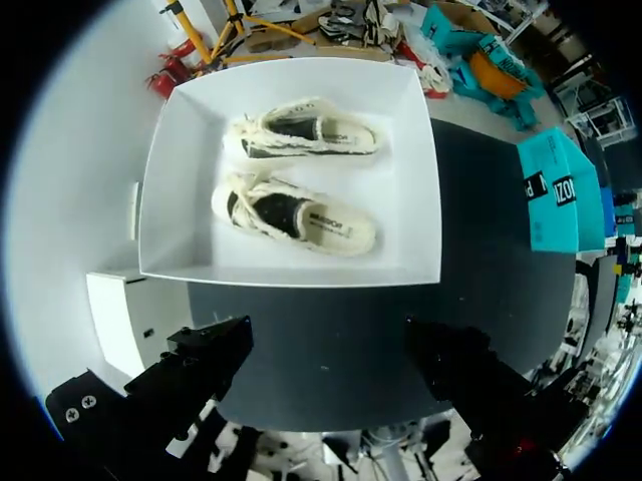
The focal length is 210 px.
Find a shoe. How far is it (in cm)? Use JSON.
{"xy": [259, 204], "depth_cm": 27.0}
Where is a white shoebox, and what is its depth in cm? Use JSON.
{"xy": [186, 245], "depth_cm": 31.2}
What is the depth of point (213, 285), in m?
0.342
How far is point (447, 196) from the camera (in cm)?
34.7
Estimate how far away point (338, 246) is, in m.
0.313
